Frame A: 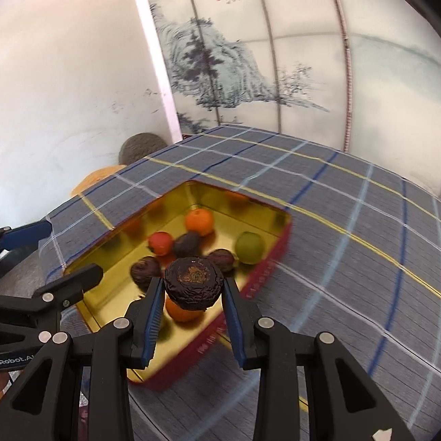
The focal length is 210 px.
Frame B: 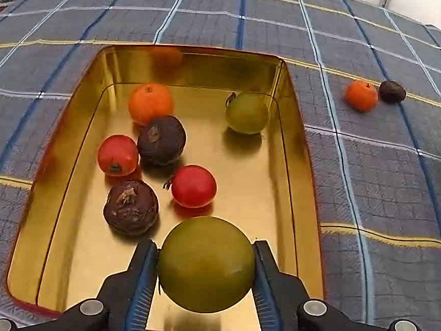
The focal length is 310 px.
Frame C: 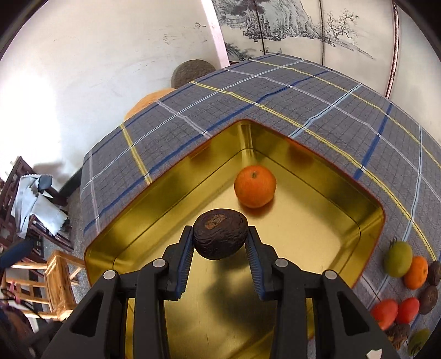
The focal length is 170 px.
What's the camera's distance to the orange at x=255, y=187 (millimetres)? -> 148 mm.
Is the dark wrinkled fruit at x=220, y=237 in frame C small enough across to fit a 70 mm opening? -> Yes.
